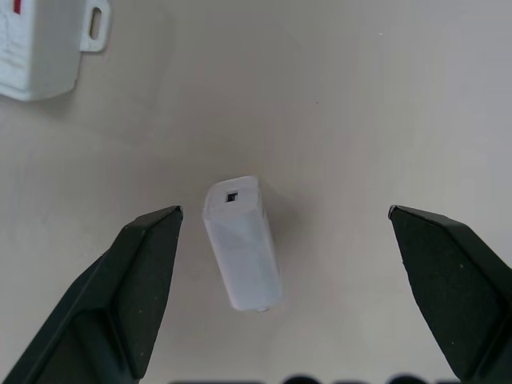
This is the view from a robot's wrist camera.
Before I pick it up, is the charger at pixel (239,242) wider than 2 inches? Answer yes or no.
No
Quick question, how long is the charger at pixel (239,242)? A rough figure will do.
2 inches
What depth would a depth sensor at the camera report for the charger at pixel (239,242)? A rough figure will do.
5 inches
